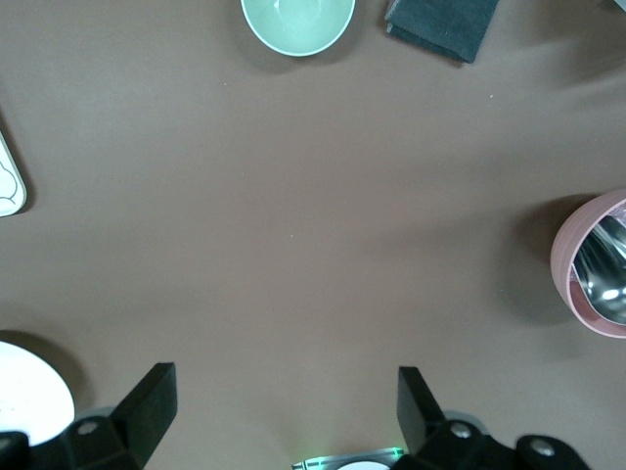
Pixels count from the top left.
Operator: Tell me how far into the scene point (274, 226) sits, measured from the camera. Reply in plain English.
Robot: From the viewpoint of this photo, point (274, 226) is 51.8 centimeters away.
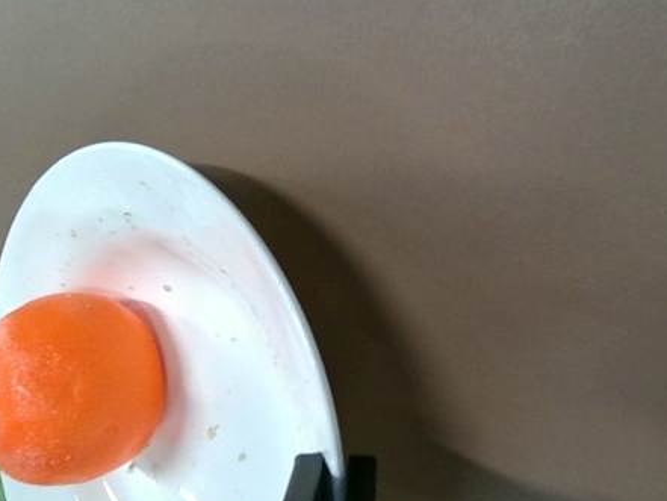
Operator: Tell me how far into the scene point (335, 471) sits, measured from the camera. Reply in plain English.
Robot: From the viewpoint of this photo, point (335, 471) is 14.4 centimeters away.
